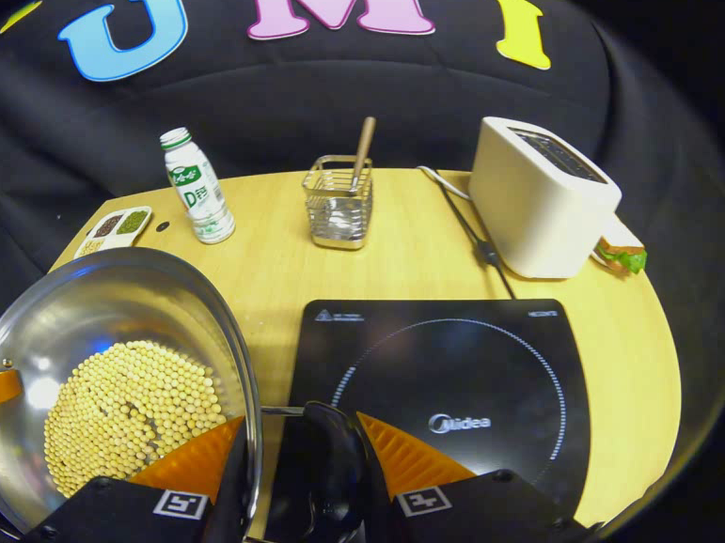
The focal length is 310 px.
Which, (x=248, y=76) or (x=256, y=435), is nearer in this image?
(x=256, y=435)

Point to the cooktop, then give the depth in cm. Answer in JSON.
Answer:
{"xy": [448, 382], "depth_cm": 22.6}

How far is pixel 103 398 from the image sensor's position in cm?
14.1

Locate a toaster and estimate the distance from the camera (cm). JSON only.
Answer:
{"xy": [541, 200], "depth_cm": 27.7}

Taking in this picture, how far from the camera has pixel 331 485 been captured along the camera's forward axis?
0.08 meters

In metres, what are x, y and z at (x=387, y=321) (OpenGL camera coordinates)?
(0.024, -0.050, -0.267)

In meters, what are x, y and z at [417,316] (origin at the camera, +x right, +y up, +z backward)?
(0.051, -0.045, -0.272)

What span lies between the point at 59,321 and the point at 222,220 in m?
0.29

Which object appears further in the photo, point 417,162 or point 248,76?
point 417,162

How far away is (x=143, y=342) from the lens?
17.5 centimetres

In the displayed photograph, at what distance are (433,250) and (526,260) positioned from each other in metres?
0.13

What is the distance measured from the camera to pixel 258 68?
46.1 cm

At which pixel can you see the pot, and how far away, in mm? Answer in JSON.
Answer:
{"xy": [108, 382], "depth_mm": 151}

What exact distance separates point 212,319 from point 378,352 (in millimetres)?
150

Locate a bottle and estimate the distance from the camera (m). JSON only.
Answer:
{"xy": [197, 187], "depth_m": 0.339}

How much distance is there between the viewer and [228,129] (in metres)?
0.56

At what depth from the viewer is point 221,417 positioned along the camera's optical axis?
0.15 m

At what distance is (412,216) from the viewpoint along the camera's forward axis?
1.503 feet

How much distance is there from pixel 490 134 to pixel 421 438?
0.42 metres

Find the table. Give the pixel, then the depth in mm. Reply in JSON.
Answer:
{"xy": [276, 252], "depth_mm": 404}

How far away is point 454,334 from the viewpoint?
0.26 metres

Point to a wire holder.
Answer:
(338, 200)

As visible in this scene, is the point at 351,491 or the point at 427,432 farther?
the point at 427,432
